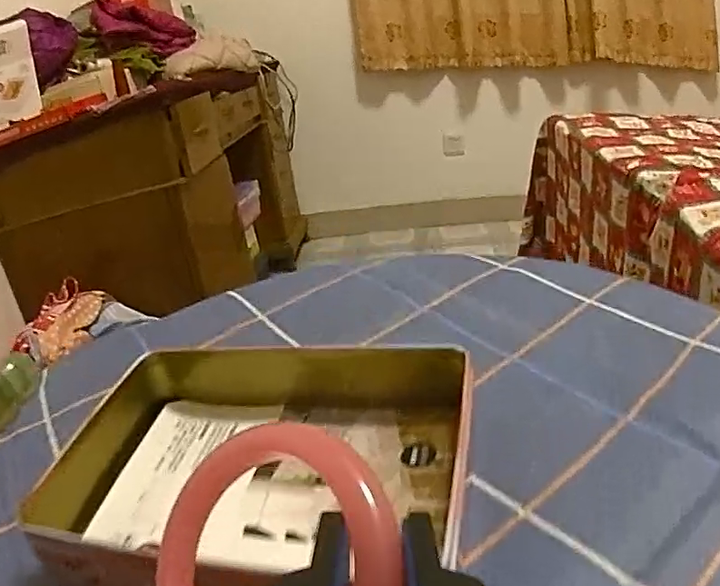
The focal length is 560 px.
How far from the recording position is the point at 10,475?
11.55 inches

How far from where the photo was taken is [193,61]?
1468mm

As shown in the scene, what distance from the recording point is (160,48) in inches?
57.44

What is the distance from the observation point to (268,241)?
210.4 centimetres

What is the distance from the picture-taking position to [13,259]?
1.262 m

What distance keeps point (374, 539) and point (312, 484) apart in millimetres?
173

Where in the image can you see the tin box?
[462,405]

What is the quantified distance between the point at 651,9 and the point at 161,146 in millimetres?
1922

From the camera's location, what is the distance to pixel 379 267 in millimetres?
485

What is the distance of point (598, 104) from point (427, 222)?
3.017 feet

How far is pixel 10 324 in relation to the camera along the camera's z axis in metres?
1.279

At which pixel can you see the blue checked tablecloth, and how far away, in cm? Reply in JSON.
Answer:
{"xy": [656, 496], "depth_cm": 22.4}

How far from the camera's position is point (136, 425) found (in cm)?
31.4

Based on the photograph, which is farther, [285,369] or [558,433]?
[285,369]

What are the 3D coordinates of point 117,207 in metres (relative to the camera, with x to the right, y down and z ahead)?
(-0.554, -0.213, 1.193)

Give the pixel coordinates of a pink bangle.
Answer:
(188, 539)

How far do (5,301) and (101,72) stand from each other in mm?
641

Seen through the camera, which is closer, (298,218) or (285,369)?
(285,369)

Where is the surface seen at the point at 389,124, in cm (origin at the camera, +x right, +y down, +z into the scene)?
(12.1, -70.4, 224.8)

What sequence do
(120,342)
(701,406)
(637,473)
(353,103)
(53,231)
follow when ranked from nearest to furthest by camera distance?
1. (637,473)
2. (701,406)
3. (120,342)
4. (53,231)
5. (353,103)
